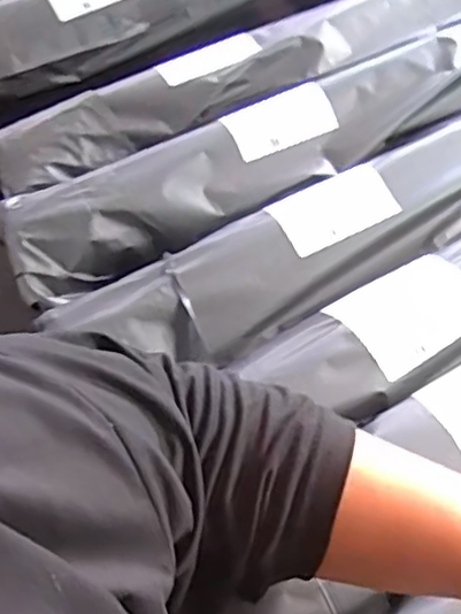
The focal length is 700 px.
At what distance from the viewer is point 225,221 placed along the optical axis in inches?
25.82

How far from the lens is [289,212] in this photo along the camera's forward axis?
63.4 centimetres

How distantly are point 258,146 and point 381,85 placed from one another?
0.490 ft

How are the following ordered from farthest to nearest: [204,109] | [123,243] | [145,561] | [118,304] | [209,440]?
[204,109] > [123,243] > [118,304] > [209,440] > [145,561]

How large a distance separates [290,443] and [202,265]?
0.27 metres

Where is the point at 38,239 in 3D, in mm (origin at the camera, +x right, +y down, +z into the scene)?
(-171, -60, 635)

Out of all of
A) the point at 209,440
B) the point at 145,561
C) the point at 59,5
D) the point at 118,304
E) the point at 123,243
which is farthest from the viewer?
the point at 59,5

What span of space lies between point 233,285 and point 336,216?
0.375 feet

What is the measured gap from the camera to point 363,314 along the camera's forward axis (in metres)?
0.58

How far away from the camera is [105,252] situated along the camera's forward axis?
0.65 m

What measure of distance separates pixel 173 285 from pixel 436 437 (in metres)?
0.25

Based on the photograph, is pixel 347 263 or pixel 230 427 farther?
pixel 347 263

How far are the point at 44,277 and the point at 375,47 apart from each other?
0.42m

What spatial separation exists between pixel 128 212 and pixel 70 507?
0.43 metres

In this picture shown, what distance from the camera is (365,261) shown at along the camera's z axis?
0.62 metres

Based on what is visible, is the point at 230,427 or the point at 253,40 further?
the point at 253,40

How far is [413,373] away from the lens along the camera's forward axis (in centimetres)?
53.6

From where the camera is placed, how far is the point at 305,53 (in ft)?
2.46

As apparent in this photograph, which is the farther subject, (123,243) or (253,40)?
(253,40)

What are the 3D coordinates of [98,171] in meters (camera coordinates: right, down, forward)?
(-0.125, -0.128, 0.676)

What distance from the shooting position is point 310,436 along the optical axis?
365mm

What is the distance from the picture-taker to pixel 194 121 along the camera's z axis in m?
0.73

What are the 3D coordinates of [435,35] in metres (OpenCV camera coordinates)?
(0.221, -0.292, 0.752)
